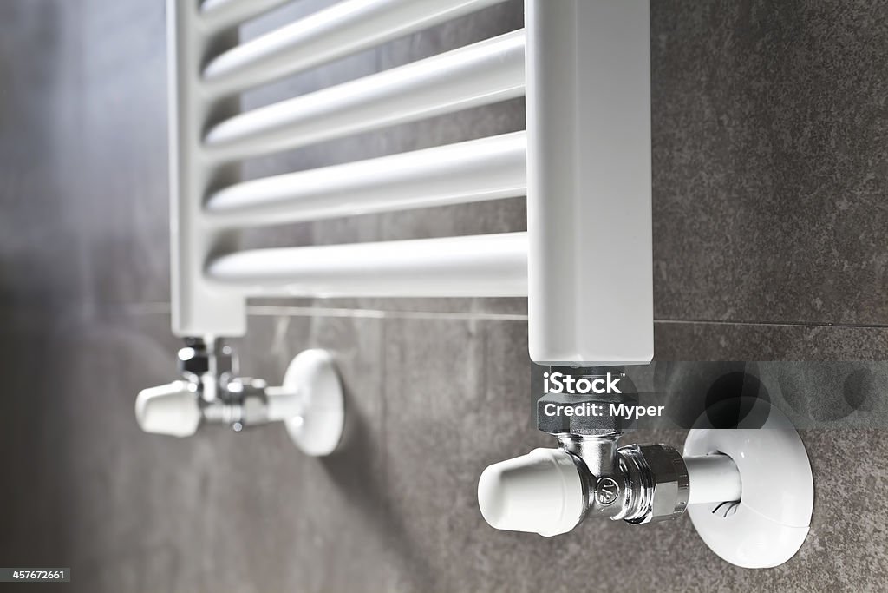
**Question:** Set the gripper width for the wall pipe cover plate at (763, 487): how wide is it?
**Answer:** Probably around 0.054 m.

**Question:** Quick one: is the white valve knob at (532, 493) under 0.019 m wide? True or false?
**Answer:** false

**Question:** For this image, determine the depth of the hexagonal nut at (581, 414).
**Answer:** Looks like 0.416 m.

**Question:** What is the depth value of the wall pipe cover plate at (763, 487)?
**Answer:** 0.428 m.

**Question:** how long is the thing, the hexagonal nut at (581, 414)
**Answer:** About 0.031 m, I think.

